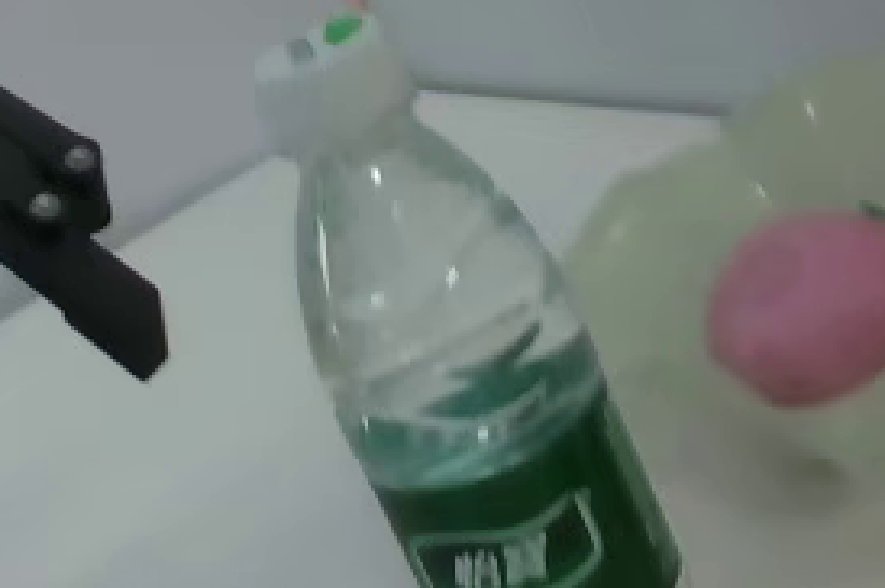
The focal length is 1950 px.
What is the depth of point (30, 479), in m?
0.75
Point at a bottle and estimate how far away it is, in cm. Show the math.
Pixel: (495, 453)
Opposite edges: (347, 437), (588, 337)
Size in pixels = √((588 - 347)² + (437 - 337)²) = 261 px
Physical size ≈ 5.8 cm
Distance = focal length × physical size / size in pixels = 1950 × 5.8 / 261 = 43.3 cm
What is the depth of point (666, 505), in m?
0.54
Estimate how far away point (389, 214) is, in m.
0.42
